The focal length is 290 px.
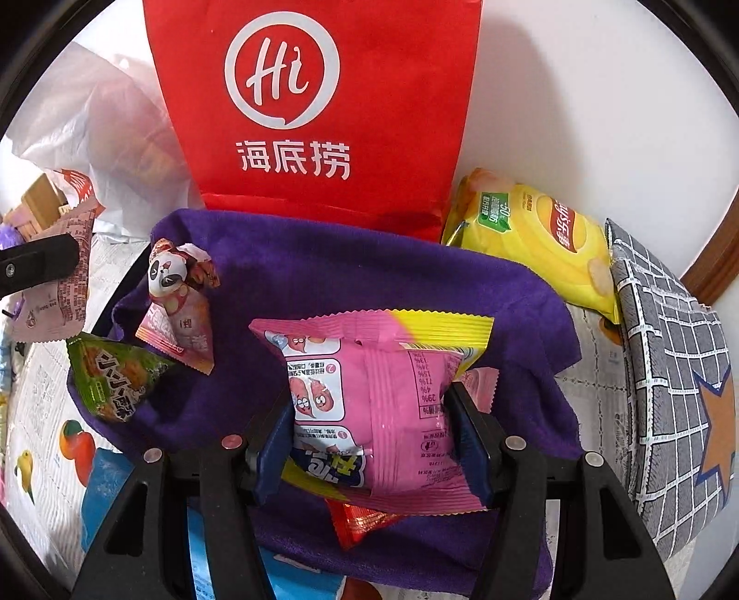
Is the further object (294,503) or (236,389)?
(236,389)

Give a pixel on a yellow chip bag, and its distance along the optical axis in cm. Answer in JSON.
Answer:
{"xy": [531, 240], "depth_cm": 19.6}

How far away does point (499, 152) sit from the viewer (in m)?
0.231

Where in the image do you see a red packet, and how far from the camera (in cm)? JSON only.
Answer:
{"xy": [360, 522], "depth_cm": 11.3}

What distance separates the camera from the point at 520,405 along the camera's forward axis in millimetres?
135

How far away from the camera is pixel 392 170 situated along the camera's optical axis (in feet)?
0.517

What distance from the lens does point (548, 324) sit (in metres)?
0.162

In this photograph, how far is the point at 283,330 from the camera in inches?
4.22

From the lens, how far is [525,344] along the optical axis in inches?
6.01

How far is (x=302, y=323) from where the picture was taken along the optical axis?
0.114 m

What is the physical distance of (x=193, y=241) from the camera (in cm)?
23.1

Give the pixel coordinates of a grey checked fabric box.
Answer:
(670, 369)

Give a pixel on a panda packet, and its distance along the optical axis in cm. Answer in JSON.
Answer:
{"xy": [178, 305], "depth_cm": 15.2}

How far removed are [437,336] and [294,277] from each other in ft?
0.459

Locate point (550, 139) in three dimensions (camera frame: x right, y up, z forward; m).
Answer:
(0.172, 0.172, 0.201)

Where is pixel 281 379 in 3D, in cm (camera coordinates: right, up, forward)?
(-6.1, -4.2, 17.3)

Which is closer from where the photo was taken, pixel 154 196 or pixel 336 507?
pixel 336 507

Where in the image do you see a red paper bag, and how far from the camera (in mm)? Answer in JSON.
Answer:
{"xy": [324, 116], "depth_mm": 136}

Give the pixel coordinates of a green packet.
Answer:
(116, 379)

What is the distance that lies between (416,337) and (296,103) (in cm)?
15.1

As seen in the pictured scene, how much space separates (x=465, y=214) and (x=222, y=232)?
0.686 ft

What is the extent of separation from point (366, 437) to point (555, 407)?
0.375 feet

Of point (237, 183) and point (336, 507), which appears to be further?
point (237, 183)
